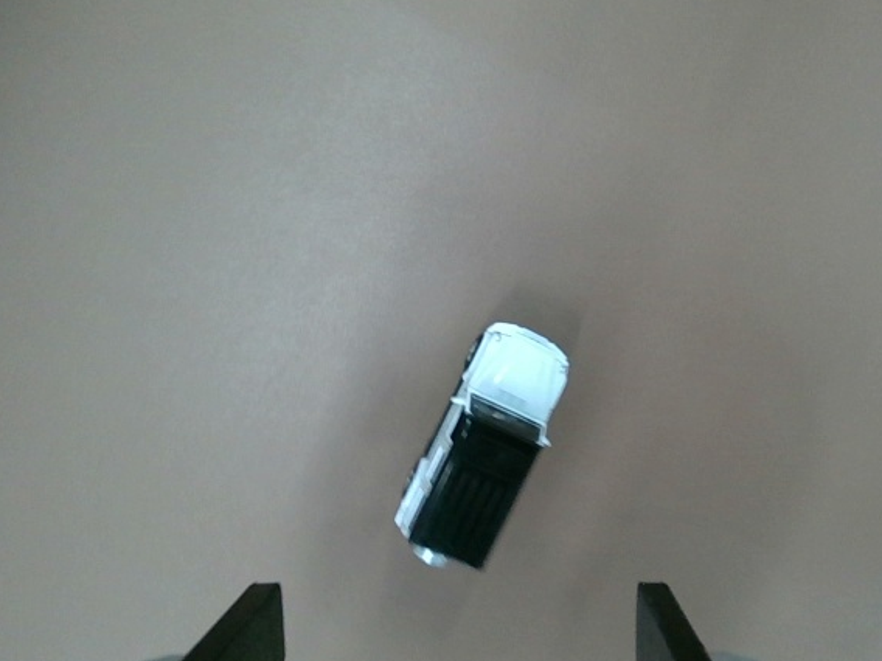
Q: Say whether the white jeep toy is less than 25 centimeters from the pincer tips.
[A] No
[B] Yes
A: B
